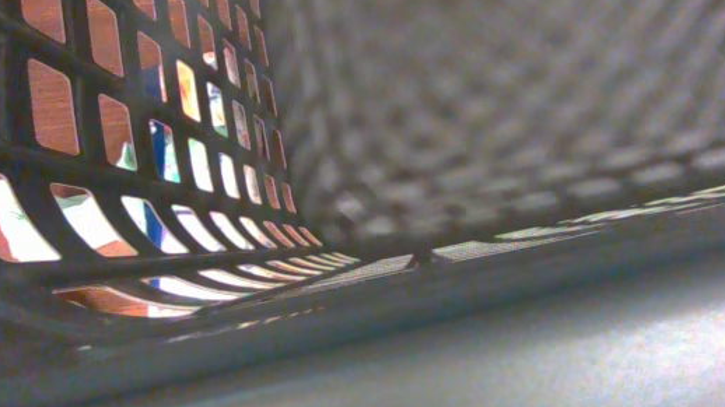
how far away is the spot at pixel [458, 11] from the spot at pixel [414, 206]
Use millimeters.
136 millimeters
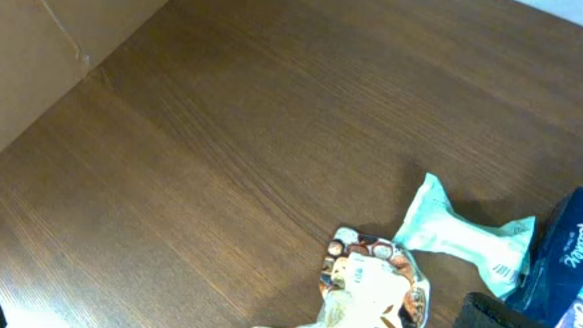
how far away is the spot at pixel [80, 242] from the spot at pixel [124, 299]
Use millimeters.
93 millimeters
